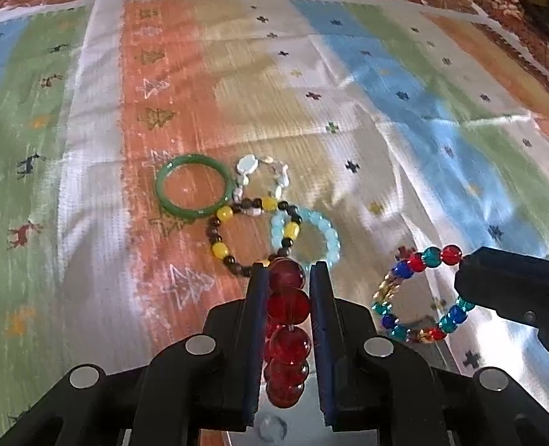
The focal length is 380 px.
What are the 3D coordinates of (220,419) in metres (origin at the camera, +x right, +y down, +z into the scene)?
(-0.011, 0.040, 0.068)

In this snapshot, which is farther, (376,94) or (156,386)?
(376,94)

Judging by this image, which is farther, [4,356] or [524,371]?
[524,371]

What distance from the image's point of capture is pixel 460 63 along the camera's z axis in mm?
604

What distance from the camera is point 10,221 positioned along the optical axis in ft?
0.92

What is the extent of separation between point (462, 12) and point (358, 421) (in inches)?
42.48

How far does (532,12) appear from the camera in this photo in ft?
2.66

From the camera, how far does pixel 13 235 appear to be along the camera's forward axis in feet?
0.90

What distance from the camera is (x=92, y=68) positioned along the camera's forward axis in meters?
0.43

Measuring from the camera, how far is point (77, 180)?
323 millimetres

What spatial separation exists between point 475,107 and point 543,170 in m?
0.15

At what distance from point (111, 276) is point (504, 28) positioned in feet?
3.62

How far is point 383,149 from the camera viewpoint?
15.94 inches

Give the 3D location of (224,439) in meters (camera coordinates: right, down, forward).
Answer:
(-0.034, 0.145, 0.219)

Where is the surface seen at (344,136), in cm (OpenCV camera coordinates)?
(7.9, -9.7, 41.1)

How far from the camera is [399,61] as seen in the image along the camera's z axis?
552mm

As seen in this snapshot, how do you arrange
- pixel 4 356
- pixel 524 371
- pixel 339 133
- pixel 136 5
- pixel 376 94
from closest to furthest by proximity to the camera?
pixel 4 356 → pixel 524 371 → pixel 339 133 → pixel 376 94 → pixel 136 5

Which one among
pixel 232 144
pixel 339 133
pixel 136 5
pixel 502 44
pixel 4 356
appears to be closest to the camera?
pixel 4 356

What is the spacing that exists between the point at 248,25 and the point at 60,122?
339 millimetres

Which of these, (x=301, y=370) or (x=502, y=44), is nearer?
(x=301, y=370)

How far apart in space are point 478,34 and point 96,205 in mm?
902

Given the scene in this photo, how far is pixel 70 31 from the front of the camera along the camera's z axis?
0.47m

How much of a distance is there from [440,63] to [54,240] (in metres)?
0.64
